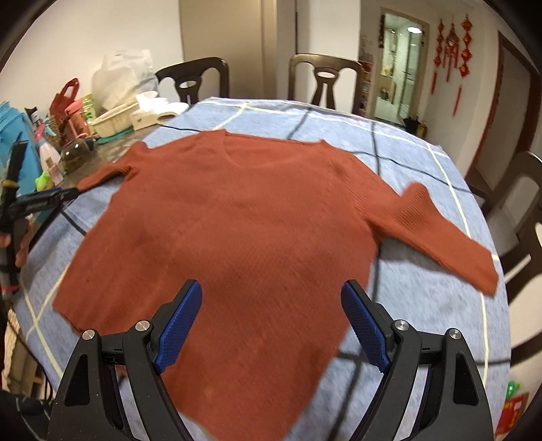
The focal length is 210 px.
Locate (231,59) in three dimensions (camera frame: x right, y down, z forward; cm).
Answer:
(-20.8, -94.5, 87.5)

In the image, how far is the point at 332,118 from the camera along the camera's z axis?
0.432m

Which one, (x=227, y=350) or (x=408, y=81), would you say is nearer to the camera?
(x=227, y=350)

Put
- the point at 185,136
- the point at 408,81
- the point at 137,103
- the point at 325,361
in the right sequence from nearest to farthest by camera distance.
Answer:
the point at 325,361, the point at 185,136, the point at 137,103, the point at 408,81

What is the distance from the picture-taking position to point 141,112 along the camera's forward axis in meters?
0.482

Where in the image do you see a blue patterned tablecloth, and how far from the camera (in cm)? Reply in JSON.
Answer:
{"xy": [423, 299], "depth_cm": 14.9}

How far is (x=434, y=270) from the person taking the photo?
166 mm

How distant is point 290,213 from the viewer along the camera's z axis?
21.8cm

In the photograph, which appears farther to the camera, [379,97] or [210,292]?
[379,97]

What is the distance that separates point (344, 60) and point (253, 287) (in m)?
1.138

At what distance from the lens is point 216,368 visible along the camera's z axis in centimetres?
11.9

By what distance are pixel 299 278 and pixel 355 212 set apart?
0.329 ft

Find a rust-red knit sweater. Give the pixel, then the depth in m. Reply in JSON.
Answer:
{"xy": [243, 217], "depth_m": 0.214}

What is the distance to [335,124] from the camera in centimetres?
40.7

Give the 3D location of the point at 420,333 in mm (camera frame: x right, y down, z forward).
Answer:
(64, 45, 62)

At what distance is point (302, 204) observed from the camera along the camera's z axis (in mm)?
227

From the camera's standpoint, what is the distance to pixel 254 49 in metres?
0.803

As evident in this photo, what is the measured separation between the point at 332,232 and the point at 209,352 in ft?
0.493

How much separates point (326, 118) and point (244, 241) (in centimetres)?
39.5
